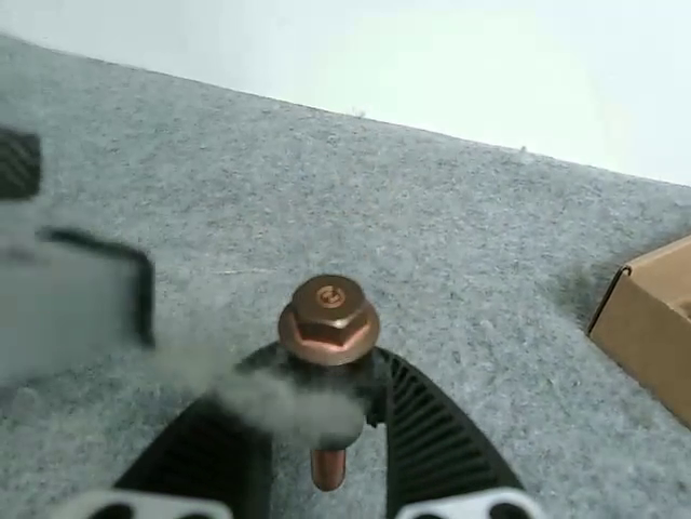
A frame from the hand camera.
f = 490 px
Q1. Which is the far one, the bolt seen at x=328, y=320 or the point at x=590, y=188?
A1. the point at x=590, y=188

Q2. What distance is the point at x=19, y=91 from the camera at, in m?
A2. 0.481 m

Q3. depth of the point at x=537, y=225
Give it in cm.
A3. 34.5 cm

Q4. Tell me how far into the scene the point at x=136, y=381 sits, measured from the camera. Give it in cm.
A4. 23.2 cm

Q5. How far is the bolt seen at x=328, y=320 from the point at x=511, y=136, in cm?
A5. 38.6 cm

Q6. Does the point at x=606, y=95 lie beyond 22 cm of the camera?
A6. yep

